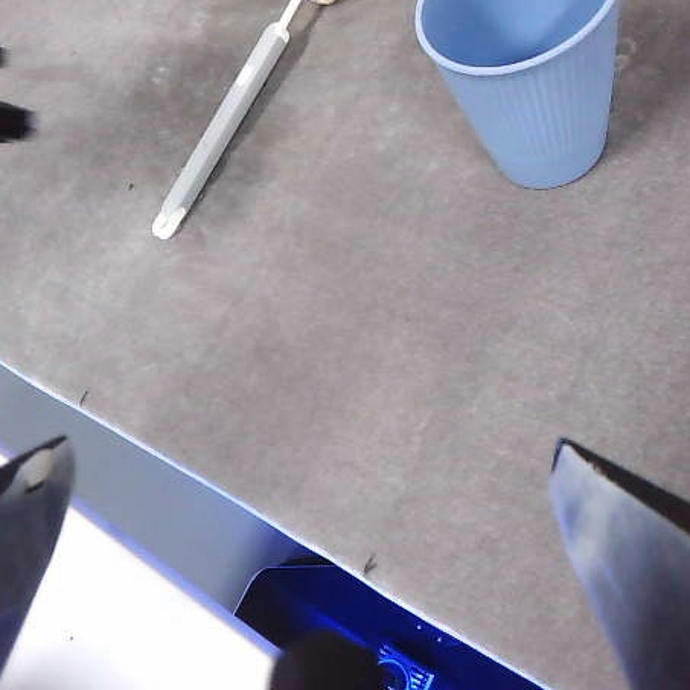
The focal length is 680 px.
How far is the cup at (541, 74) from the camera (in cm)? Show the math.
Real size ≈ 7.5 cm
Opposite edges: (442, 74), (614, 74)
Apparent size = 614 - 442 = 172 px
Distance from the camera = focal length · real size / apparent size = 680 · 7.5 / 172 = 29.7 cm
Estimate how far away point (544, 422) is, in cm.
31.5
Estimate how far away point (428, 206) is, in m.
0.383
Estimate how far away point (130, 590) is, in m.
0.374
